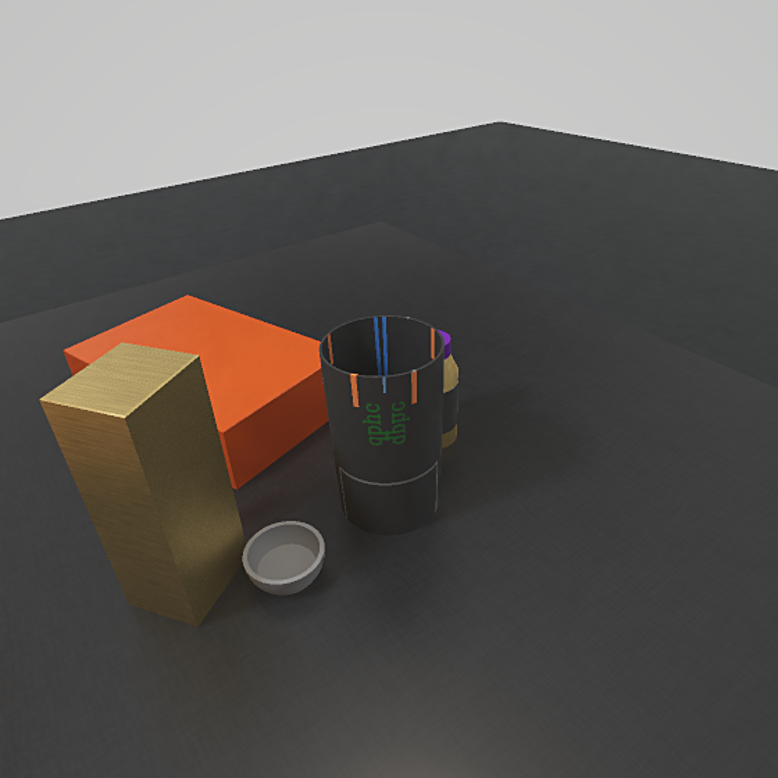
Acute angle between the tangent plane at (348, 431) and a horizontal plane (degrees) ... 89
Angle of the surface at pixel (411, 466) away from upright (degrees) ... 1
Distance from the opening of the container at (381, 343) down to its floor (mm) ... 128
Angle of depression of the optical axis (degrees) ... 33
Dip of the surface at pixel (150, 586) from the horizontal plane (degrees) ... 90
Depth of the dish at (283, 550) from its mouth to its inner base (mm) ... 15
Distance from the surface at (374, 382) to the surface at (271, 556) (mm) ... 150
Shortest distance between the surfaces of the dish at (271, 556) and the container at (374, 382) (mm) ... 31
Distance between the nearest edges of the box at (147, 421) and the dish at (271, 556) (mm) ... 6
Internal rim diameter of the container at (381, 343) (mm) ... 77
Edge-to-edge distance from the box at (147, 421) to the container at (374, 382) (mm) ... 71
